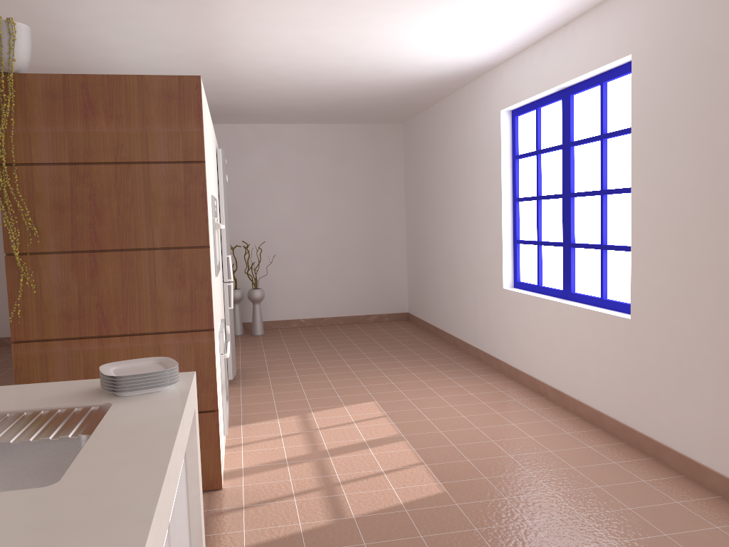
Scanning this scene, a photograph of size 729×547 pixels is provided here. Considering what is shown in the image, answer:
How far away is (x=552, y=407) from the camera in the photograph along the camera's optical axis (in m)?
4.26

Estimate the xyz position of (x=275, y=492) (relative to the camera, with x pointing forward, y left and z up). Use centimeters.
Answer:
(307, 43, -106)

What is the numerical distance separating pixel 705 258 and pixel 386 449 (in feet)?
6.32

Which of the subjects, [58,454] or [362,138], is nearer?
[58,454]

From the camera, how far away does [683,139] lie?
9.91 ft

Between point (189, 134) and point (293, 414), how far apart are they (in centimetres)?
213

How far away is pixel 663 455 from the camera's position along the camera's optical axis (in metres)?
3.26

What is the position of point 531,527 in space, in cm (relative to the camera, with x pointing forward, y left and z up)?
(264, -70, -106)

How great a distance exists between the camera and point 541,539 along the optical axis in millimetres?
2541

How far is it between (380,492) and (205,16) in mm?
2781

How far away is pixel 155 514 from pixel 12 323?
2150 mm

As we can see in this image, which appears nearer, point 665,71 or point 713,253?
point 713,253

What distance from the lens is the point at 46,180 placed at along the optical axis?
112 inches

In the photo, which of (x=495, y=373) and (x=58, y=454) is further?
(x=495, y=373)

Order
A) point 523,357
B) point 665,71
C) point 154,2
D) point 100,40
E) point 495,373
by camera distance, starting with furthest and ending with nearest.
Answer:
point 495,373, point 523,357, point 100,40, point 154,2, point 665,71

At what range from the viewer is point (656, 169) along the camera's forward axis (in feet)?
10.6

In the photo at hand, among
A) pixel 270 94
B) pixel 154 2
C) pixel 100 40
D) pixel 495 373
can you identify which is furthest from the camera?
pixel 270 94

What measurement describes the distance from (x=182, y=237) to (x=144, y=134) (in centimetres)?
50

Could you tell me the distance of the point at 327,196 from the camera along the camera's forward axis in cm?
783

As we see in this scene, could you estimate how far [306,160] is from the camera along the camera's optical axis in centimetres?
775

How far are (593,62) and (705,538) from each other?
8.56 ft

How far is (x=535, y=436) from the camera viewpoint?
371cm

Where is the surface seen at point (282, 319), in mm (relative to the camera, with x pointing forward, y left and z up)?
(7840, 1012, -570)
